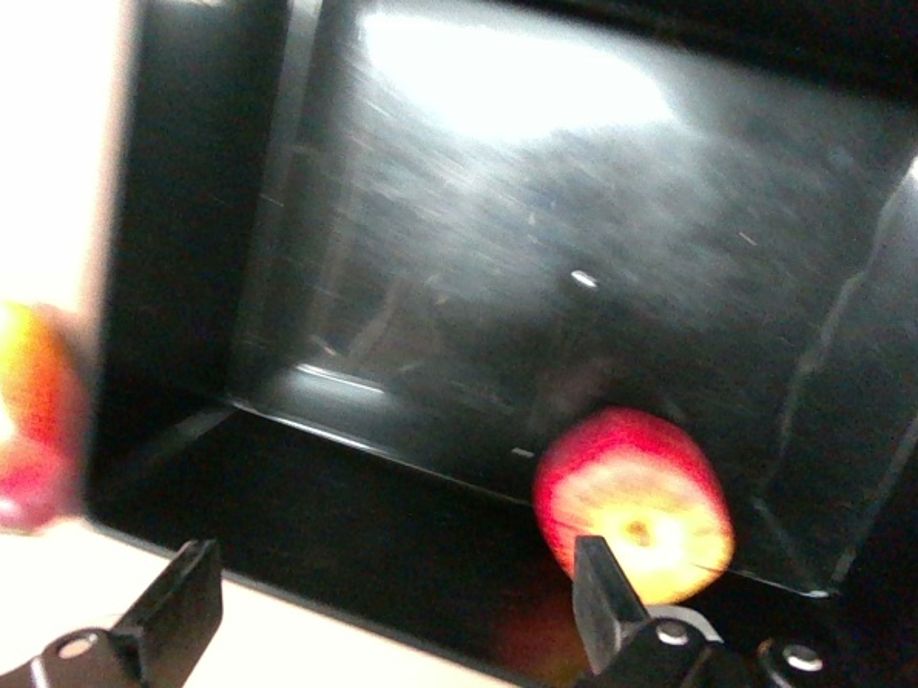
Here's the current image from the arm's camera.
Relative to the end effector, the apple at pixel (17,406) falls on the left.
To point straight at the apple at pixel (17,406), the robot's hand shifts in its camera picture up.
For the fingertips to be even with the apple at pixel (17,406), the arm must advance 12.6 centimetres.
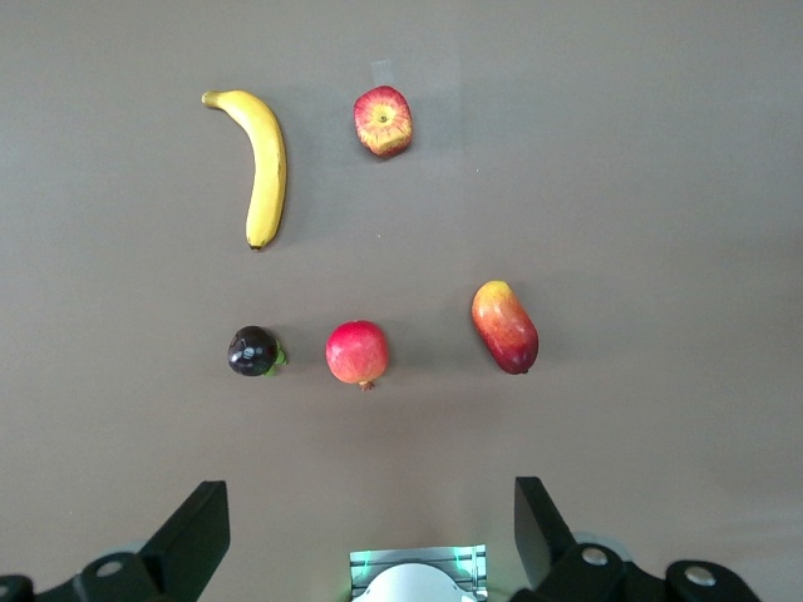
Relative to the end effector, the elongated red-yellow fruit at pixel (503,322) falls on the right.
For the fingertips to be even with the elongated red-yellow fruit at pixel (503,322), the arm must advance 42.7 centimetres.
